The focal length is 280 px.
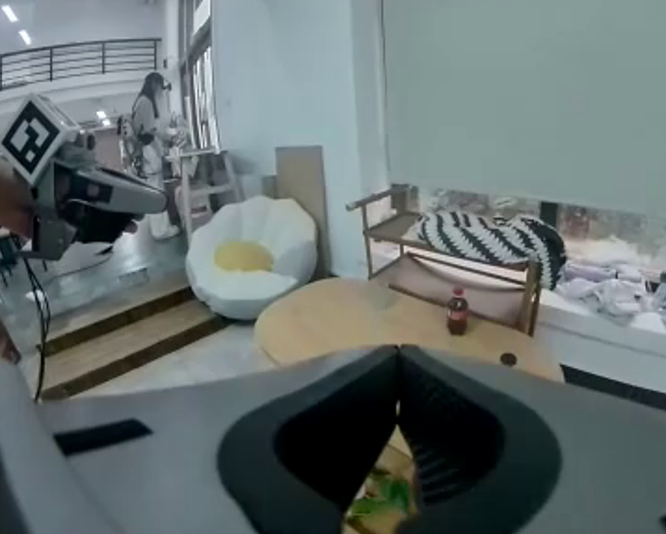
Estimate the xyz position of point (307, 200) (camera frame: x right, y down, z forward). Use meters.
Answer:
(-0.183, -0.459, 1.946)

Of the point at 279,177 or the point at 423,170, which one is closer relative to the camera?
the point at 423,170

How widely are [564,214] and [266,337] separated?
4.212 ft

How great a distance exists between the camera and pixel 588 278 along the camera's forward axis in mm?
855

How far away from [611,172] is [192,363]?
215.2 centimetres

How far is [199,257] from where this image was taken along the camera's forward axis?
187.7cm

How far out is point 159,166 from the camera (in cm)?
240.4

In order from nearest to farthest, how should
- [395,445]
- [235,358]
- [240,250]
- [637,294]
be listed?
[395,445] < [637,294] < [235,358] < [240,250]

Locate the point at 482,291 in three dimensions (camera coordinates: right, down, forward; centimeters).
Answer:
(57.6, 11.2, 100.6)

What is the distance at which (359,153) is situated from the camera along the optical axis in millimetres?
1415

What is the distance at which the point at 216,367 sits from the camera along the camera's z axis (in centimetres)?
150.8

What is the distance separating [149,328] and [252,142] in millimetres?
1705

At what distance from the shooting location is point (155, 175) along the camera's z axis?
240.5 centimetres

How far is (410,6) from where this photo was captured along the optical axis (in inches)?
39.09

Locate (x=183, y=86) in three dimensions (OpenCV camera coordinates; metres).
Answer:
(-3.310, -3.518, 5.001)

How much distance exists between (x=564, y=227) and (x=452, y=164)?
616mm

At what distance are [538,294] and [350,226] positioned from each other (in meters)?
1.143

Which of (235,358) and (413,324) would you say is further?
(235,358)

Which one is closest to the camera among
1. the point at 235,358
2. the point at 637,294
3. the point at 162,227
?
the point at 637,294

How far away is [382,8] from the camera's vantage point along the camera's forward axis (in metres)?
1.111

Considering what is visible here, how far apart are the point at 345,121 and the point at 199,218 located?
1.784 m

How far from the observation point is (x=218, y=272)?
5.845ft

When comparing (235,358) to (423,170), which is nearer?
(423,170)
